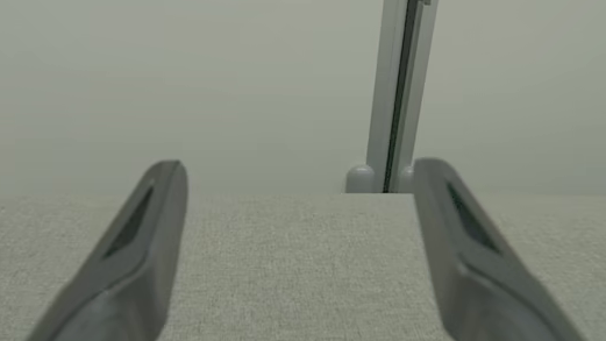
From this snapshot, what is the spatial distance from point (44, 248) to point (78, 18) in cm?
39.5

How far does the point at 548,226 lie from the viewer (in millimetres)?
439

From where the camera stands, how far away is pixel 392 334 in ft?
1.03

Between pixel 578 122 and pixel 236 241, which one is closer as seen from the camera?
pixel 236 241

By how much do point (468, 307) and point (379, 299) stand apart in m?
0.27

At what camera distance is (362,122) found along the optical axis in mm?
778

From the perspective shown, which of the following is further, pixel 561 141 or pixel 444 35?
pixel 561 141

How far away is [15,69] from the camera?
0.70 metres

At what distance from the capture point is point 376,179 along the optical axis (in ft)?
2.69

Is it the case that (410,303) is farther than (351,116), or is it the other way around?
(351,116)

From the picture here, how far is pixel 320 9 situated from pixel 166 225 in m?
0.65

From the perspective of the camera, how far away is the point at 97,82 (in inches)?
28.41

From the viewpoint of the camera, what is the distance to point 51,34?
27.16 inches

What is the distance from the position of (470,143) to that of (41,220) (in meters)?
0.58

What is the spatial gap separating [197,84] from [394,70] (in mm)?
259

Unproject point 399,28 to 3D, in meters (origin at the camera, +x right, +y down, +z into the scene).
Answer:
(0.126, -0.182, 0.725)

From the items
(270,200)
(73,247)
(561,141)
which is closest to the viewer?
(73,247)

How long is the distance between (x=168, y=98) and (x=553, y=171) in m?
0.56

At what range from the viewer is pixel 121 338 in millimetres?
78

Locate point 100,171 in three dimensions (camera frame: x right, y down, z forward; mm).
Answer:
(-271, 2, 778)

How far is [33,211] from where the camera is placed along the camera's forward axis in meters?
0.43

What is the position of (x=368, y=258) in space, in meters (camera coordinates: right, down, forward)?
(0.044, 0.059, 0.383)

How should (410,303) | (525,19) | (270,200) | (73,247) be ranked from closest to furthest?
(410,303), (73,247), (270,200), (525,19)
